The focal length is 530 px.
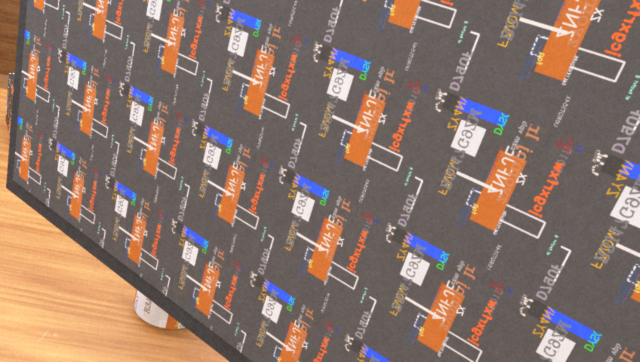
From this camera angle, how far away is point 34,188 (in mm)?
379

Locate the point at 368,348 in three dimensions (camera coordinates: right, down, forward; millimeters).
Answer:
(23, 78, 248)

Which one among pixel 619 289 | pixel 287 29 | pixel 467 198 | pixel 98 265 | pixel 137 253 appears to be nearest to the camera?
pixel 619 289

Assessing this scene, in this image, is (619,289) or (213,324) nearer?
(619,289)

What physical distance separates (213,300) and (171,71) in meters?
0.129

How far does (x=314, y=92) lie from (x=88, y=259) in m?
0.401

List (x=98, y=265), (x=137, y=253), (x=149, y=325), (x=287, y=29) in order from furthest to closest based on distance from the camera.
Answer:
(x=98, y=265) → (x=149, y=325) → (x=137, y=253) → (x=287, y=29)

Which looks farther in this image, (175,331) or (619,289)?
(175,331)

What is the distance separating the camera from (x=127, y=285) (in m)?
0.524

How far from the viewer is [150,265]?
324mm

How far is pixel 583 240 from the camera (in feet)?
0.627

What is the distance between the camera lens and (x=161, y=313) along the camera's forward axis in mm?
470

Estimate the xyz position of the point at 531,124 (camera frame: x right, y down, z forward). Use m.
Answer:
(0.077, -0.021, 0.194)

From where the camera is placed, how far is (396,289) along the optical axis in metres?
0.235

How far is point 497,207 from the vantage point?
206 millimetres

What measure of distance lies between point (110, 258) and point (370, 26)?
231mm

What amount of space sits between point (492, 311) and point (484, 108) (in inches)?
3.19

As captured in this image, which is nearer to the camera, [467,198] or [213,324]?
[467,198]

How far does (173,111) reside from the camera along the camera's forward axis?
29.2cm

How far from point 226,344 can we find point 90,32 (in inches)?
7.92

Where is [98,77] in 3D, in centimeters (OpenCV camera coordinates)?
(-13.4, -6.3, 32.1)

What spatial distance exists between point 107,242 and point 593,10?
29.9 centimetres

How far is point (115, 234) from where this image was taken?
1.108 ft
